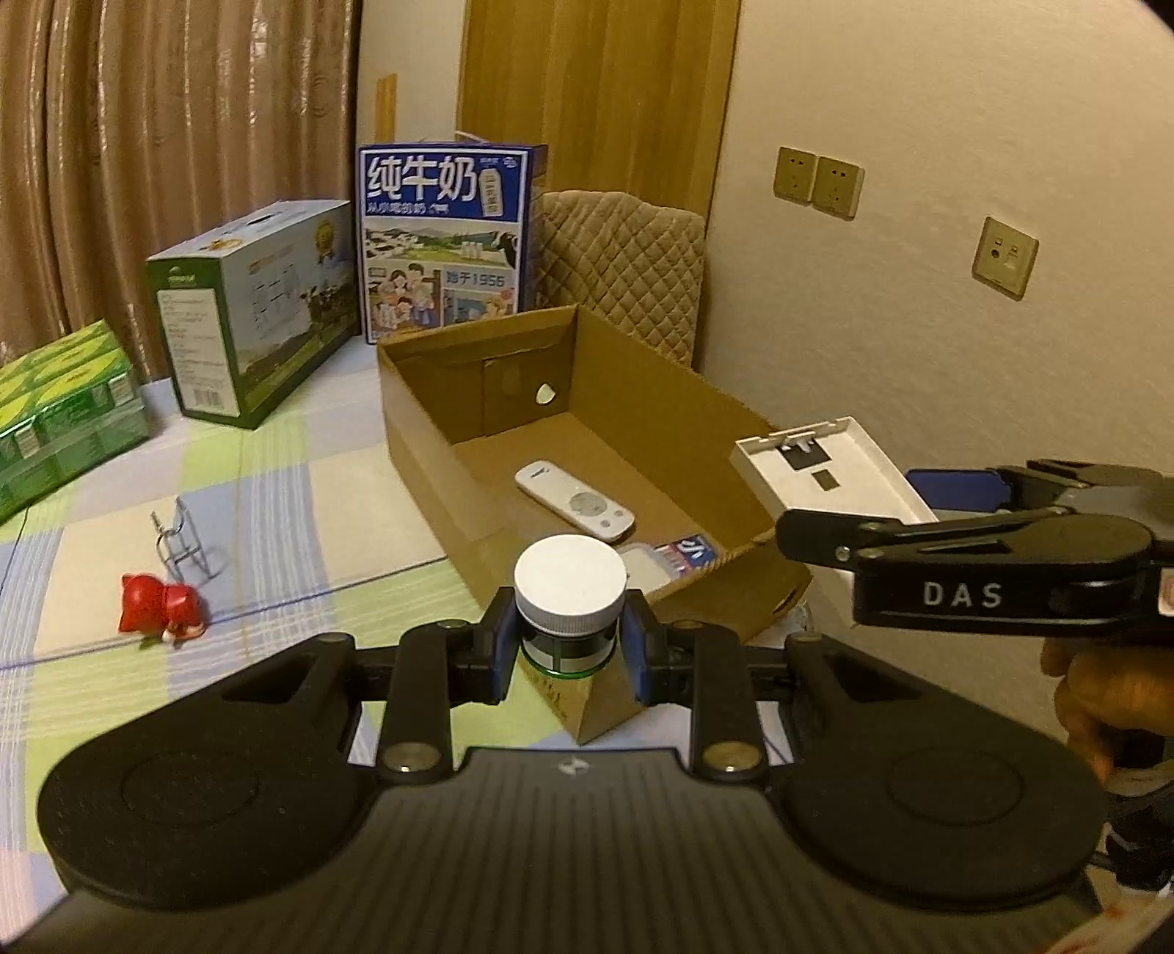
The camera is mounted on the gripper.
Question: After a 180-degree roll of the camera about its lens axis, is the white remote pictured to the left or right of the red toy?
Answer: left

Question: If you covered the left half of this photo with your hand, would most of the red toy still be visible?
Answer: no

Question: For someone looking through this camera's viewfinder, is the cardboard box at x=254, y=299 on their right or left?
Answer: left

